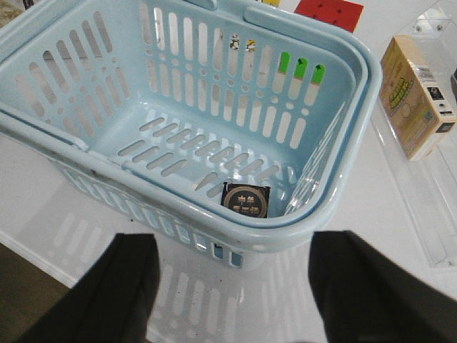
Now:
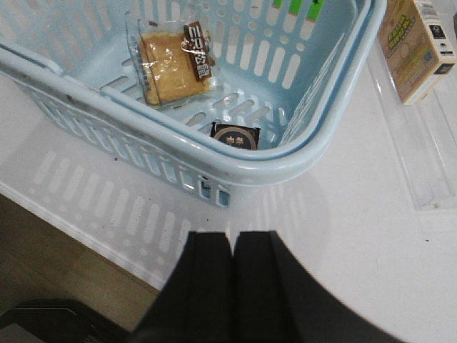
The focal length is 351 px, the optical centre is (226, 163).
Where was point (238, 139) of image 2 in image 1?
[249, 198]
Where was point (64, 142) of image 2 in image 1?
[83, 204]
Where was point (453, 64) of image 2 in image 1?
[453, 123]
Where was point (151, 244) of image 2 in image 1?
[165, 307]
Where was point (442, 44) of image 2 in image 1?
[441, 105]
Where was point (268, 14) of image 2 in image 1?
[273, 83]
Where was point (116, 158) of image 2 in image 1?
[131, 220]
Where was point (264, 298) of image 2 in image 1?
out of view
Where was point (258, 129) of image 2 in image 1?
[268, 188]
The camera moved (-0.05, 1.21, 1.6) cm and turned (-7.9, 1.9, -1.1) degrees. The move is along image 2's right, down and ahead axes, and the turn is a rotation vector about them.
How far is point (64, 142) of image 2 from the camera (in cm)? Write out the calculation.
Match in image 1: (83, 204)
Lens distortion: small
Without the rotation = (83, 204) rotated by (7.9, -1.9, 1.1) degrees = (70, 153)
Shift in y = 153 - 142 = 11 px
Pixels from centre = 153 - 163 = -10 px
Depth = (focal length × move down - pixels from centre × move ahead) / shift = (351 × 1.21 - (-10) × 1.6) / 11 = (424.71 - (-16)) / 11 = 440.71 / 11 = 40.1 cm
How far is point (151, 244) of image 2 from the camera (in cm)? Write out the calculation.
Match in image 1: (165, 307)
Lens distortion: small
Without the rotation = (165, 307) rotated by (7.9, -1.9, 1.1) degrees = (154, 253)
Shift in y = 253 - 244 = 9 px, too small to triangulate
Depth ≈ 36.5 cm
